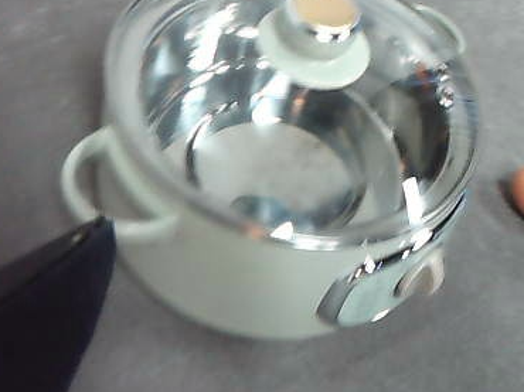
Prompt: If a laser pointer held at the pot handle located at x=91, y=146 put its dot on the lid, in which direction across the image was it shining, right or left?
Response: right

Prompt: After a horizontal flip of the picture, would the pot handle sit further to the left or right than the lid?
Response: right

